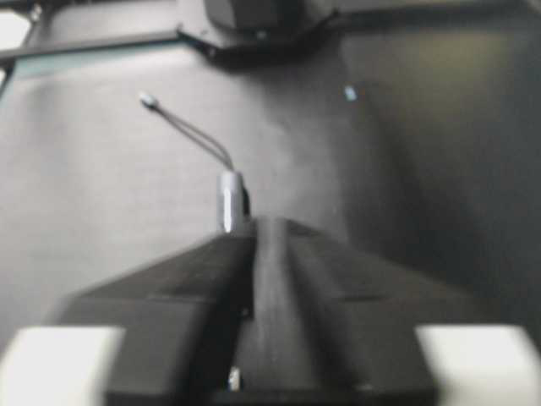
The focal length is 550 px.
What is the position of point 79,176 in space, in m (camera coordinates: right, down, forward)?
(-0.179, -0.033, 0.525)

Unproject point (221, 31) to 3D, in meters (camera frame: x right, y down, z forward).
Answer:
(-0.051, -0.198, 0.606)

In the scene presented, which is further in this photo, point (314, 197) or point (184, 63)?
point (184, 63)

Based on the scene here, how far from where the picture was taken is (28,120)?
0.59m

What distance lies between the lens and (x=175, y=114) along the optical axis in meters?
0.57

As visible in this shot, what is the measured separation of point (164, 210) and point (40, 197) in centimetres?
12.3

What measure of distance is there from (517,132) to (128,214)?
14.19 inches

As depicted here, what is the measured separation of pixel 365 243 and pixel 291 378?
0.13m

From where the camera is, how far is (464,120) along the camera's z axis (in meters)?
0.52

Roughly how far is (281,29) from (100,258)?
1.042 ft

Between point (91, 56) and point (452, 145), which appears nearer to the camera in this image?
point (452, 145)

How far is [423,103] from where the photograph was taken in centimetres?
54.4

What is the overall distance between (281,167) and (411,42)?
239mm

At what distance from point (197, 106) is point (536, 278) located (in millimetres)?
360

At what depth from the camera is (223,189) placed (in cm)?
46.5

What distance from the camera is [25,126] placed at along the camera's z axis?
586mm

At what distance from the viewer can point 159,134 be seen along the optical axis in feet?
1.82

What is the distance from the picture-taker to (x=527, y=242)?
0.42 metres

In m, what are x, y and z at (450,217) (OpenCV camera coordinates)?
(0.148, 0.006, 0.444)

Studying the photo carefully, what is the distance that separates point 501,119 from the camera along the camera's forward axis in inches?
20.38

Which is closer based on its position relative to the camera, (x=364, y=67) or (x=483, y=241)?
(x=483, y=241)
